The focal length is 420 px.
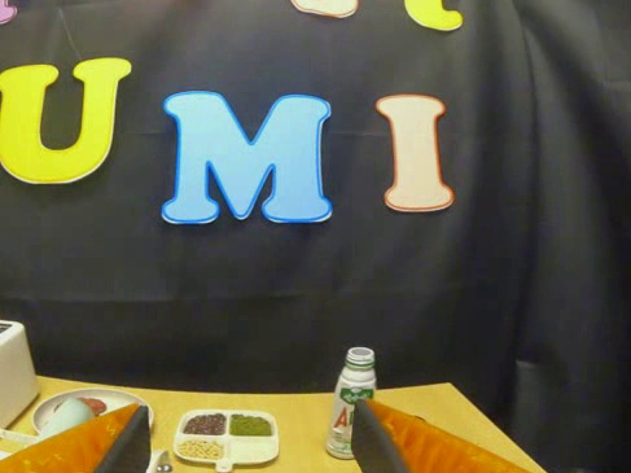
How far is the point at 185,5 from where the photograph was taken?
792 millimetres

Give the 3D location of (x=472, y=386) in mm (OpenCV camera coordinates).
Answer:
(414, 434, 978)

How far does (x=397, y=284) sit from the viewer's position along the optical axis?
93.5 cm

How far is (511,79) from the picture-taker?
38.14 inches

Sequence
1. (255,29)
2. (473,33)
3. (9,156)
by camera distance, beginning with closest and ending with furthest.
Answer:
(9,156) → (255,29) → (473,33)

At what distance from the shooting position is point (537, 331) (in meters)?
0.91

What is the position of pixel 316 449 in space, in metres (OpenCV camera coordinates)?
(0.012, 0.366, 0.567)

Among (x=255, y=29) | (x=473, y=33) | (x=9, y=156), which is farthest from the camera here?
(x=473, y=33)

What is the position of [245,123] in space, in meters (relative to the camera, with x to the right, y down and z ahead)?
(-0.139, -0.267, 0.837)

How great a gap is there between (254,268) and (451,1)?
978 millimetres

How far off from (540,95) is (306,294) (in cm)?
83.4

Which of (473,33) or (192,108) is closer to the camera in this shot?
(192,108)

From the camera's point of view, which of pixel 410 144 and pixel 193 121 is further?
pixel 410 144

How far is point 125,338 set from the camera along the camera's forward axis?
0.77 metres

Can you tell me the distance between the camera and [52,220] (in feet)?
2.38

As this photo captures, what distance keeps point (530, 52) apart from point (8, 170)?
132.2 cm

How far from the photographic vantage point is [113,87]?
2.483 feet

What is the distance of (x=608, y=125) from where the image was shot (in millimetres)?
763

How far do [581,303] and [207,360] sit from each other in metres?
0.83

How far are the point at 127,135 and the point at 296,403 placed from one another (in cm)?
67.8

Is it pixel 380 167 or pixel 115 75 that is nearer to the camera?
pixel 115 75

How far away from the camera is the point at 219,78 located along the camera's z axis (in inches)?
32.23

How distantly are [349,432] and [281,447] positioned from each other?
0.12m
